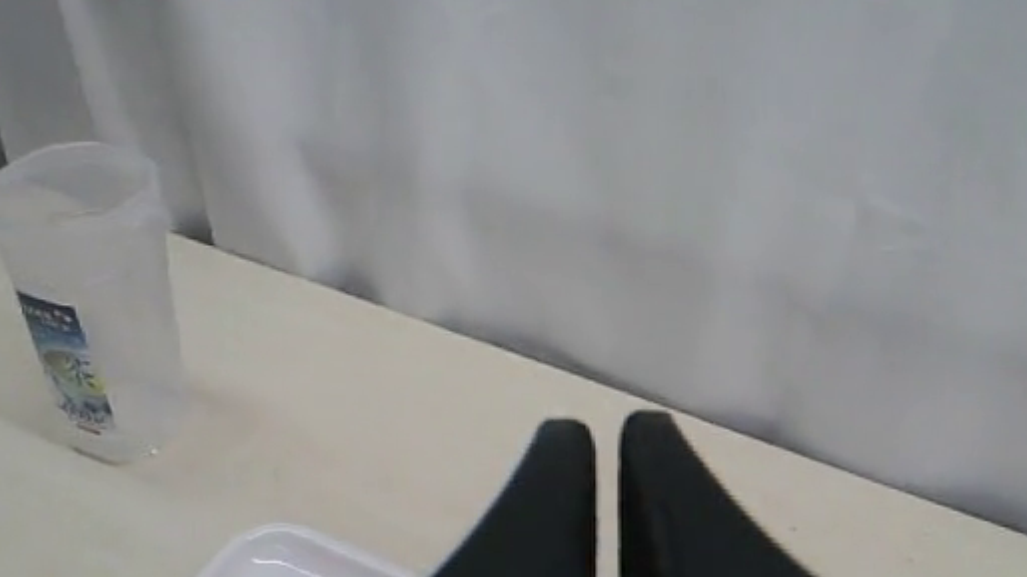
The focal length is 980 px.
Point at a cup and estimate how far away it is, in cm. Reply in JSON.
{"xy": [74, 268], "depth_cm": 49.5}
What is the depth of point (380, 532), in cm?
55.8
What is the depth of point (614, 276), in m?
0.627
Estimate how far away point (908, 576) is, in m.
0.566
